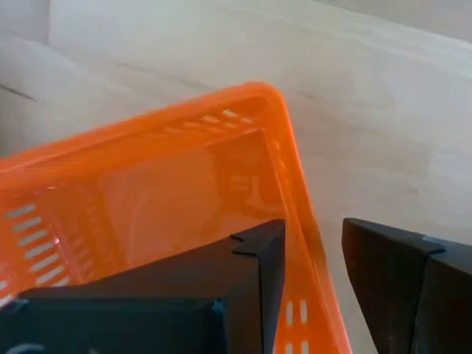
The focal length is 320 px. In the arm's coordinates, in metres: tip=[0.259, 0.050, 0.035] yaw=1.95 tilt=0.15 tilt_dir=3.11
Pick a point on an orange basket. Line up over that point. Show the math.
Orange basket: pixel (130, 193)
Going straight down, the gripper lands at: (296, 201)
Error right in the image ≈ -0.081 m
Error up in the image ≈ 0.003 m
Image right, in the arm's axes = (cos(yaw), sin(yaw)) = (cos(1.95), sin(1.95)) = (-0.370, 0.929)
Image up, in the arm's axes = (-sin(yaw), cos(yaw)) = (-0.929, -0.370)
Move = error right × image right + error up × image up = -0.081 × (-0.370, 0.929) + 0.003 × (-0.929, -0.370) = (0.027, -0.076) m
Target = tip + move = (0.259, 0.050) + (0.027, -0.076) = (0.286, -0.026) m
Distance to move = √(0.027² + (-0.076)²) = 0.081 m
Lined up before the move (within 0.02 m)? 0.081 ≥ 0.02, so no
